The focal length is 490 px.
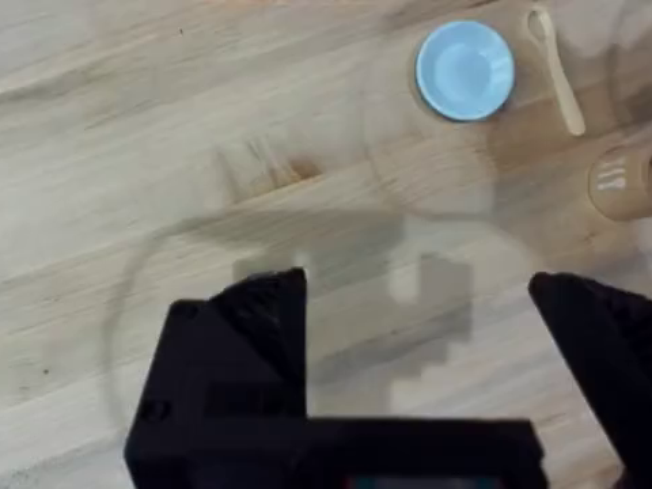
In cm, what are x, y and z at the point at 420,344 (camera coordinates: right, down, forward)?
(7.6, 8.0, 40.1)

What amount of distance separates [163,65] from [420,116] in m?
0.21

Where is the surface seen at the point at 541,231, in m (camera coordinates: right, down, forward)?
(0.176, -0.010, 0.413)

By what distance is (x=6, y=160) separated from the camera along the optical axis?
1.217 feet

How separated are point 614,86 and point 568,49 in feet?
0.16

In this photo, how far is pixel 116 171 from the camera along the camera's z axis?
37.9 centimetres

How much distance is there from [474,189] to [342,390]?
0.637ft

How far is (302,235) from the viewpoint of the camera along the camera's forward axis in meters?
0.39

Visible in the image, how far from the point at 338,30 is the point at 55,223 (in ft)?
0.88

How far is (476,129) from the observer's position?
1.343 feet

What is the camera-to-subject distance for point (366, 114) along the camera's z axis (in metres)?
0.40

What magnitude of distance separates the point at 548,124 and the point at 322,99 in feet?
0.61

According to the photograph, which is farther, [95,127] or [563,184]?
[563,184]

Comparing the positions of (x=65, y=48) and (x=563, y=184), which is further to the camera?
(x=563, y=184)

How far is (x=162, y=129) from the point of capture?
384 millimetres

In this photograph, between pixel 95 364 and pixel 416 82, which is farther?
pixel 416 82

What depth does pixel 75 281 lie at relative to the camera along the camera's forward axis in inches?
14.73

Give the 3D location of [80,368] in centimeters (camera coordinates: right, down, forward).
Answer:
(-18.9, 9.6, 37.3)

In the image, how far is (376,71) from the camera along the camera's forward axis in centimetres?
40.2

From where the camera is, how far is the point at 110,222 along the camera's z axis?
1.240 ft

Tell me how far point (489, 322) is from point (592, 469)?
5.88 inches
